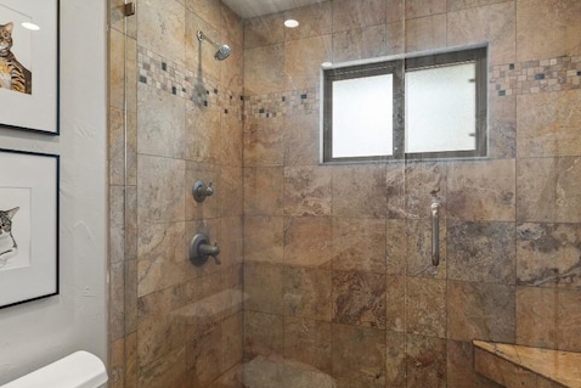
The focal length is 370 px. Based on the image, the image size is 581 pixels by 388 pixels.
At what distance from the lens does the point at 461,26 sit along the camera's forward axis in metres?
1.72

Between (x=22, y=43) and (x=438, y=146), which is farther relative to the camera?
(x=438, y=146)

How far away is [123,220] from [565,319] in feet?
6.27

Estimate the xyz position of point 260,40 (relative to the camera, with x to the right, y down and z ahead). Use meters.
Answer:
(-0.14, -0.72, 1.74)

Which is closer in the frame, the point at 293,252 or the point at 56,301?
the point at 56,301

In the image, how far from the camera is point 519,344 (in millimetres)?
1653

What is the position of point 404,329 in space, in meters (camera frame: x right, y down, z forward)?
(0.54, 0.64, 1.74)

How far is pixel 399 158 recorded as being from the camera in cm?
166

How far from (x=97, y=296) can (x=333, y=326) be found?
3.41 ft

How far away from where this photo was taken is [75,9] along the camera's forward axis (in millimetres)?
1277

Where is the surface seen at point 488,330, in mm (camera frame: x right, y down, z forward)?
(908, 626, 1696)

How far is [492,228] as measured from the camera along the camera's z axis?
1685mm

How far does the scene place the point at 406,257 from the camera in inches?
67.8

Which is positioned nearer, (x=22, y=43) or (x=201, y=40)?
(x=22, y=43)

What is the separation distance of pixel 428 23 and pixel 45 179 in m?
1.71

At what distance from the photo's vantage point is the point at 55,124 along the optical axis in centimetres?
119

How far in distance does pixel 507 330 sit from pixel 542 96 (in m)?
1.05

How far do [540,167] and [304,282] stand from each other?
1.17 metres

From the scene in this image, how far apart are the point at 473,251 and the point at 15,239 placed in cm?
178

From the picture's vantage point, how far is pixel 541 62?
1.61 meters

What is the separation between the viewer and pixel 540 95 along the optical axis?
5.27ft
